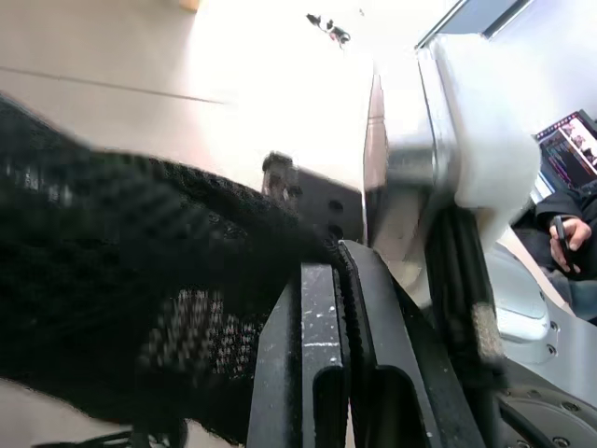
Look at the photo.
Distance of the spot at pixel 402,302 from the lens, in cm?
roughly 6.8 cm

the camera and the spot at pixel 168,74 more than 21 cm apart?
yes

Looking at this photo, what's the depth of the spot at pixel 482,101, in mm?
roughly 81 mm

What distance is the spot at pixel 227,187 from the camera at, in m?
roughly 0.088 m

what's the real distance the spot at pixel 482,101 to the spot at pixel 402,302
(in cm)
roughly 4.9 cm

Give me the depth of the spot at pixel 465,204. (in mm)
roughly 83 mm

